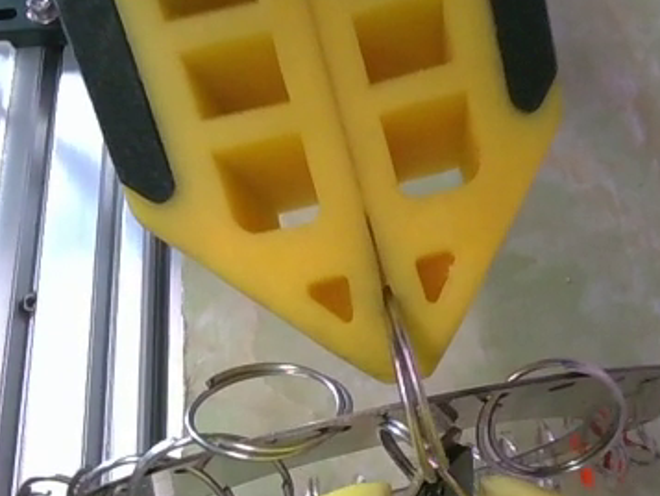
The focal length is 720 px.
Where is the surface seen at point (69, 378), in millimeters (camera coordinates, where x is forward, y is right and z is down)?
(270, -92, 46)

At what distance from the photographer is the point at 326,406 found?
256 millimetres

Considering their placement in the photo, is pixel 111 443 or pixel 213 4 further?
pixel 111 443

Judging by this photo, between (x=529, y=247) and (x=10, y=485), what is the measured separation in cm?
20.1

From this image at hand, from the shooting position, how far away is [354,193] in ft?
0.269

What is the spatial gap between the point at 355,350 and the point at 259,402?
17.9cm

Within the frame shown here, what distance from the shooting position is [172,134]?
8.2 centimetres

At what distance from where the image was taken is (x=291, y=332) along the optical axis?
0.878 ft

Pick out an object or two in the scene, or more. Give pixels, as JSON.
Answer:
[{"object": "keyring", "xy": [640, 387]}]

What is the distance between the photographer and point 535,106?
0.079 m

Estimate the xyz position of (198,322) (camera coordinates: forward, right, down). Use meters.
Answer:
(0.273, -0.047, 0.027)

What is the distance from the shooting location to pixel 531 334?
0.856ft

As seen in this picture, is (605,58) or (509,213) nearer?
(509,213)

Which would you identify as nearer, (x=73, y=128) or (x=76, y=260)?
(x=76, y=260)

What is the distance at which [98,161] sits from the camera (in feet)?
1.006

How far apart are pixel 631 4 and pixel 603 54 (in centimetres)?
3.5

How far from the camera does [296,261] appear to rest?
0.084 m

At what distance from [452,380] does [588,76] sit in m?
0.151
